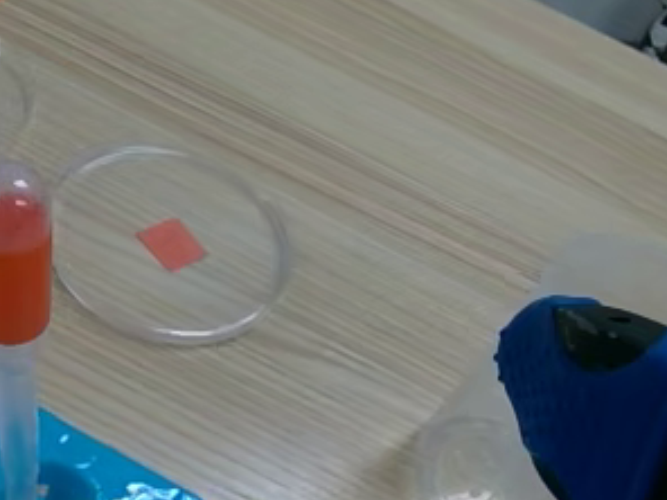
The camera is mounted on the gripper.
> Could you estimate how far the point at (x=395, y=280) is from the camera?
35.8cm
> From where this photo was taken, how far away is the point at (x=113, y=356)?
29.0cm
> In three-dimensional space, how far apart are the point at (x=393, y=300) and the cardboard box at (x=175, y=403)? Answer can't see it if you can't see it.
can't see it
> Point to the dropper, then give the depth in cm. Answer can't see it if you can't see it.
(x=7, y=255), 11.5cm
